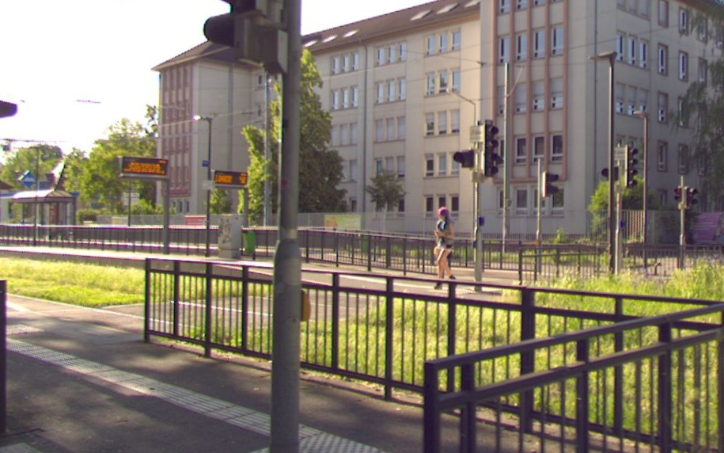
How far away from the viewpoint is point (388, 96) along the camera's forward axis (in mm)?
72077

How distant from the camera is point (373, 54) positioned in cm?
6964

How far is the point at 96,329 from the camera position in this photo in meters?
10.8

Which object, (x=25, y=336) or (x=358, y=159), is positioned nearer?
(x=25, y=336)

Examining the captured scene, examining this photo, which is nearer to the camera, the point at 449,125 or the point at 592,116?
the point at 592,116

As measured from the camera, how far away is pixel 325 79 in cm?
7488

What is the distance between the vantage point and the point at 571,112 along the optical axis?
152ft

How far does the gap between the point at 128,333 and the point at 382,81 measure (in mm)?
59966

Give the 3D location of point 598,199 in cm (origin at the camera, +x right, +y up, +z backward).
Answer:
(1277, 142, -4138)

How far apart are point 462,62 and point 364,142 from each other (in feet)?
42.7

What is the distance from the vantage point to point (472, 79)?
198ft

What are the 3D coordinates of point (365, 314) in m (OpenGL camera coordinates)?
(0.09, -1.20, -11.33)

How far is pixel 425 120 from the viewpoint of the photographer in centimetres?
6471

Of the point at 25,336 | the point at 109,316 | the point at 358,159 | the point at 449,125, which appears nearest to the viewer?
the point at 25,336

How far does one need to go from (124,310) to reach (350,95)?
60.5m

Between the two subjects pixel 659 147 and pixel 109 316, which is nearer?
pixel 109 316

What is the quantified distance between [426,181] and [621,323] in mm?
55994

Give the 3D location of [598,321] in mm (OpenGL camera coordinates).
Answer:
(2800, -1098, -9066)

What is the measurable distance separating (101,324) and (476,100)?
5126cm

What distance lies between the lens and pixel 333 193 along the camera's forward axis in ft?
210

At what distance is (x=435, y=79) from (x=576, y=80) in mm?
19206

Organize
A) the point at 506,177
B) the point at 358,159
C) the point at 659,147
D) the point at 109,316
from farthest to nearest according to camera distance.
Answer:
the point at 358,159
the point at 659,147
the point at 506,177
the point at 109,316

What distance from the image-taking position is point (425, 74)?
64537 mm
